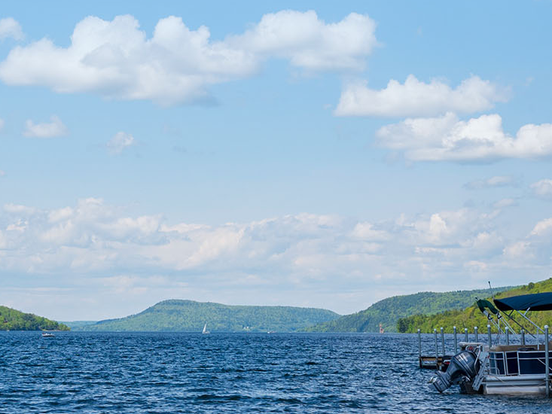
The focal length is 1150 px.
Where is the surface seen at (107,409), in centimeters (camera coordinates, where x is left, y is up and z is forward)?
(689, -827, 4622)

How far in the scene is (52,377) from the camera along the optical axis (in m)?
74.0

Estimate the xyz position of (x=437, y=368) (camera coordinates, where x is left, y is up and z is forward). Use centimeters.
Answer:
(-907, -921, 6672)

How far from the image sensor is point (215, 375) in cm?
7724

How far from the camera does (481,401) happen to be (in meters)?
50.7

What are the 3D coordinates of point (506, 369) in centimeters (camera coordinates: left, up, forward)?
(-1034, -744, 5372)

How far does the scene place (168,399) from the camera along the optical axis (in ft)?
173

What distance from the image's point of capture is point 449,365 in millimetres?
58384

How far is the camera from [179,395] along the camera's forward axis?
55.5m

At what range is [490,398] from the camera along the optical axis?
52374 mm

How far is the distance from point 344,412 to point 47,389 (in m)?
21.2

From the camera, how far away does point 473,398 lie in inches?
2078

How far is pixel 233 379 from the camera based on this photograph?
71.6 meters

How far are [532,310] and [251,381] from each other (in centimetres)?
1901
